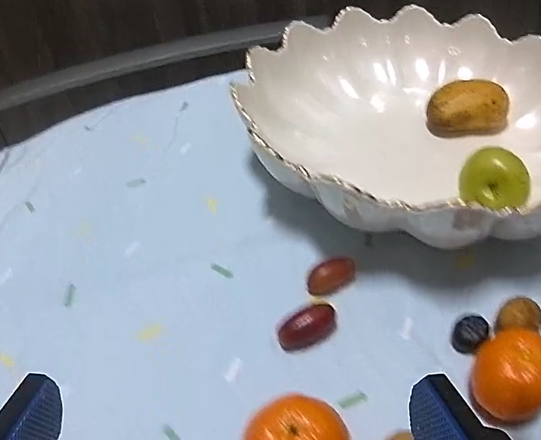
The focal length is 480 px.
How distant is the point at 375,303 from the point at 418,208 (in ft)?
0.21

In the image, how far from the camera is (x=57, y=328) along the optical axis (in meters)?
0.27

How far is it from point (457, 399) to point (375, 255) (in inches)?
7.77

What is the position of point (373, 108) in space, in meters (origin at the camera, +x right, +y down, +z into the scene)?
(0.091, -0.098, 0.407)

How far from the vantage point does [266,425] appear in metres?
0.18

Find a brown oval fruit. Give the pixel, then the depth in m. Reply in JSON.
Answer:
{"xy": [466, 107], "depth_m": 0.347}

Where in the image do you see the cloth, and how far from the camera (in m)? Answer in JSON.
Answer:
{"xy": [101, 280], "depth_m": 0.294}

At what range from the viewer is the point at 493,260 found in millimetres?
279

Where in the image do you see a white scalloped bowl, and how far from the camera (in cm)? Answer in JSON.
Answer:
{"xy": [341, 107], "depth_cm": 40.4}

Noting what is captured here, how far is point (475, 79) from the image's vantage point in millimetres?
395

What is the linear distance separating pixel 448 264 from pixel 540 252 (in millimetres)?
67

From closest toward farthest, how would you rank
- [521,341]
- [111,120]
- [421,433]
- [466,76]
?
[421,433]
[521,341]
[466,76]
[111,120]

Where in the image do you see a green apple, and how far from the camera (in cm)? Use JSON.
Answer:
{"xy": [493, 179], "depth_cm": 26.5}

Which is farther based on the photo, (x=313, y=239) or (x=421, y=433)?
(x=313, y=239)

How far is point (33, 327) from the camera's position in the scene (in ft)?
0.88

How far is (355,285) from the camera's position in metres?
0.28

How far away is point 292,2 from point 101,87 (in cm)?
33.8

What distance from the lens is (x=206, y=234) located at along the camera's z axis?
1.048ft

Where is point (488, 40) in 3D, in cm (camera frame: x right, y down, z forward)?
(20.2, -16.7, 38.8)

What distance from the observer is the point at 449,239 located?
247mm

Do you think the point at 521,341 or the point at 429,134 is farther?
the point at 429,134
